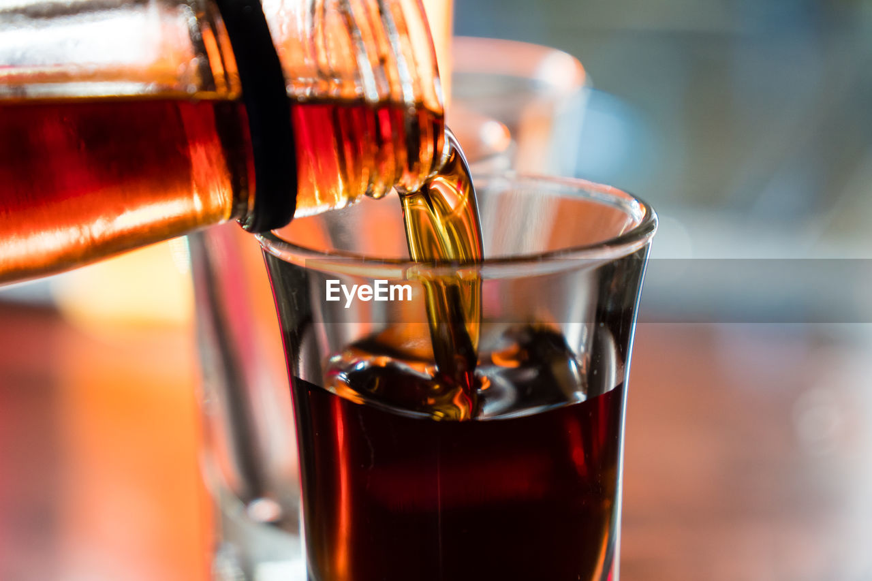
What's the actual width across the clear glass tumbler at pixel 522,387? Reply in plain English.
Somewhere near 4.5 cm.
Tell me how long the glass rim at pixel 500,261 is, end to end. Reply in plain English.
4.7 cm end to end.
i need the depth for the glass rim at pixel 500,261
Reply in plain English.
Roughly 15.2 cm.
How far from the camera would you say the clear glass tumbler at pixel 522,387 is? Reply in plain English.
Roughly 17.4 cm from the viewpoint.
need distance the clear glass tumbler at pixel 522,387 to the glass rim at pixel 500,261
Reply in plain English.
Somewhere around 2.7 cm.
